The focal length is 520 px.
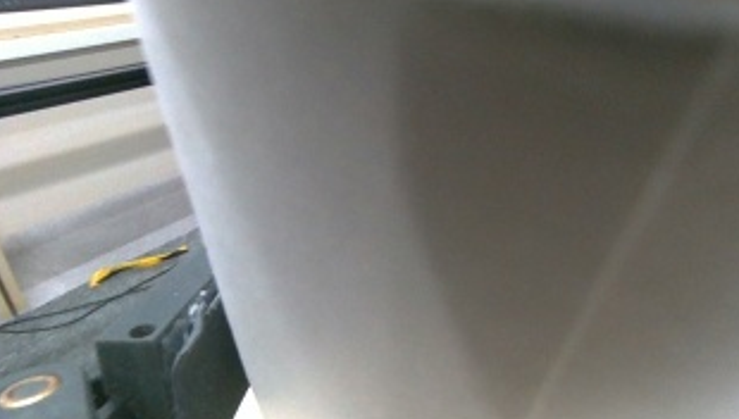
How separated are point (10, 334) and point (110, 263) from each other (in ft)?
1.136

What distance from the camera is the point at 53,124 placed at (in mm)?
1420

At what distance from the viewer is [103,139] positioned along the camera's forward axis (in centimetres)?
155.3

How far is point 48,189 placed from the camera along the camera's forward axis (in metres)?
1.497

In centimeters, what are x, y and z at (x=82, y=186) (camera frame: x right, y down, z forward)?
(-83.0, -6.5, 158.1)

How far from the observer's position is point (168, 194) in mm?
1895

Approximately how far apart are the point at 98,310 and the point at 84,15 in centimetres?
80.7

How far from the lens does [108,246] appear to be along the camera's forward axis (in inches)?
70.70

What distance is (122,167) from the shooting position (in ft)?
5.451

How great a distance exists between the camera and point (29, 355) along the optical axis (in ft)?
4.562

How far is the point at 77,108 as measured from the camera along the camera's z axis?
1.441 metres

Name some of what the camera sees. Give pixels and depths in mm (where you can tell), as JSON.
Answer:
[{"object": "yellow cable", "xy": [139, 265]}, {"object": "desk", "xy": [22, 46], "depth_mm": 1243}]

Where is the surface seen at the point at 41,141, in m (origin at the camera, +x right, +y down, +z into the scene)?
(-0.844, -0.175, 1.418)

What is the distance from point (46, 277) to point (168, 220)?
0.408 metres
